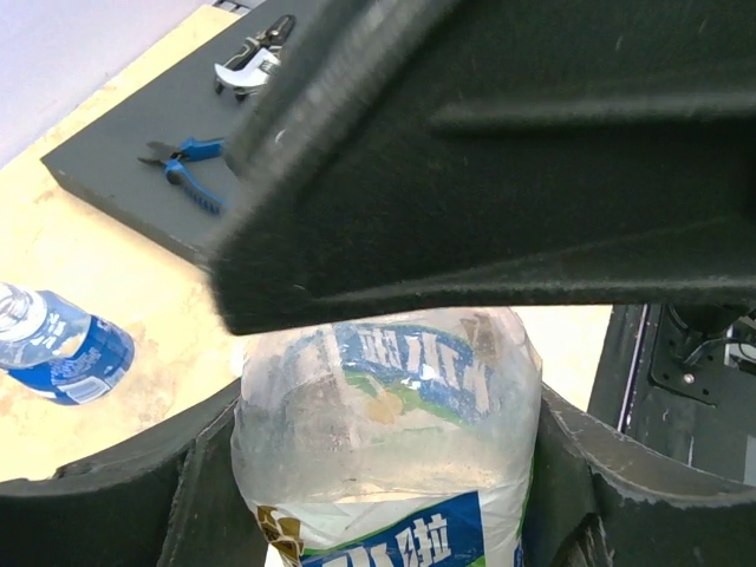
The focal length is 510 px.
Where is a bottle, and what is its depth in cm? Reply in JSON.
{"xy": [54, 345], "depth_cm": 30.9}
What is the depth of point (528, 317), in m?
0.541
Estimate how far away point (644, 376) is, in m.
0.516
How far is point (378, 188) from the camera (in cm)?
5.7
